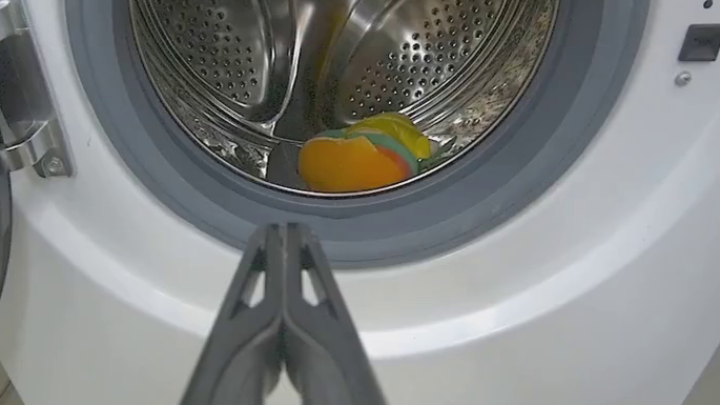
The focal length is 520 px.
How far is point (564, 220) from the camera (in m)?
0.370
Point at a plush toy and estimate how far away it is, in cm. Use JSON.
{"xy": [362, 157], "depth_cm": 58.1}
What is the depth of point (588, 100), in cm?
31.8
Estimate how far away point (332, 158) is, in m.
0.598
